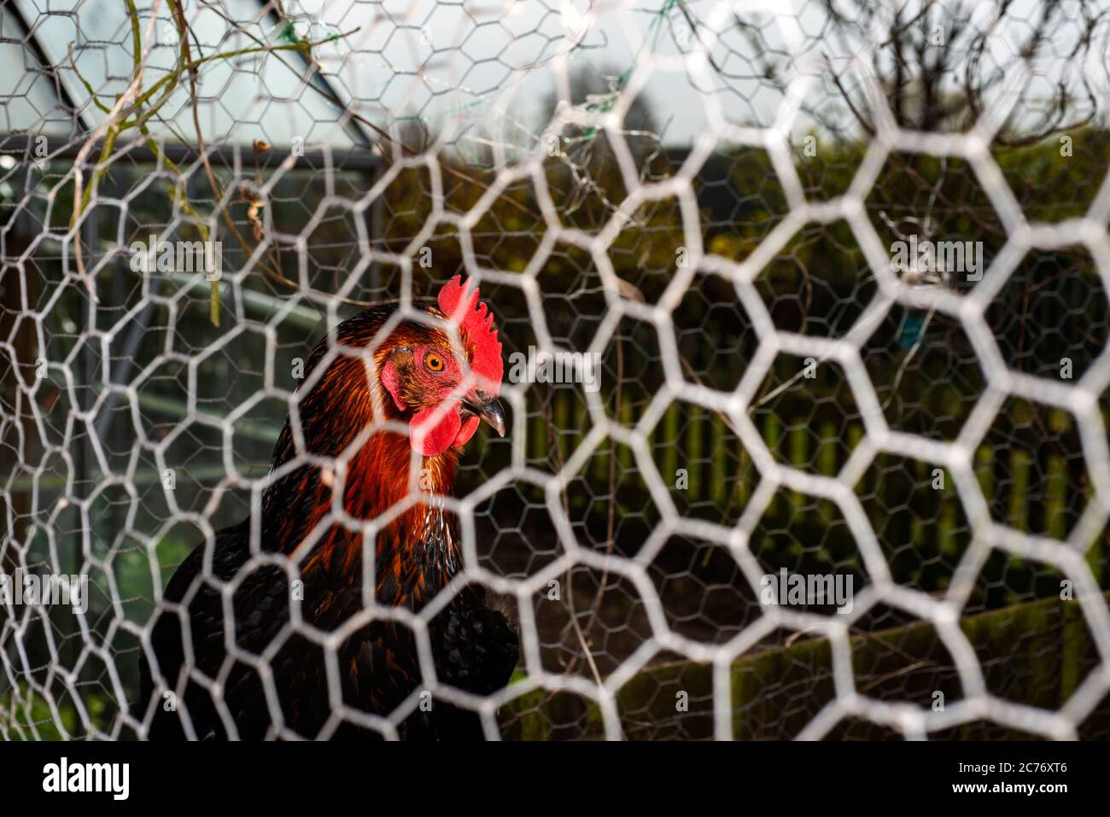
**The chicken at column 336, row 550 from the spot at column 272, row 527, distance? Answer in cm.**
Around 4.1 centimeters.

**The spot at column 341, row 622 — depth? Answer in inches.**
21.9 inches, roughly.

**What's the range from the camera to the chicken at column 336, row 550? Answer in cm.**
Looks like 56.7 centimeters.

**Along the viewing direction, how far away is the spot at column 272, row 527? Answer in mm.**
It's 586 millimeters away.

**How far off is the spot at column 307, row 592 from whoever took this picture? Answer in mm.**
Close to 566 millimeters.

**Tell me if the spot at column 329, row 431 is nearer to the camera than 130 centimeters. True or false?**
True

